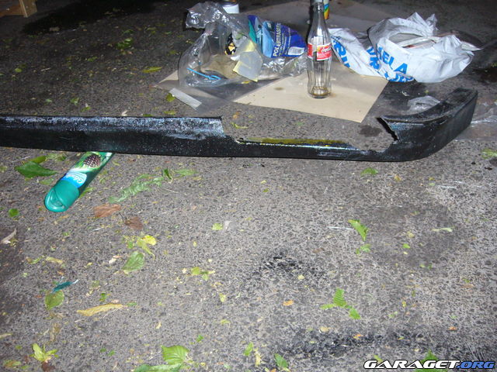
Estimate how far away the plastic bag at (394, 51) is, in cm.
144.4
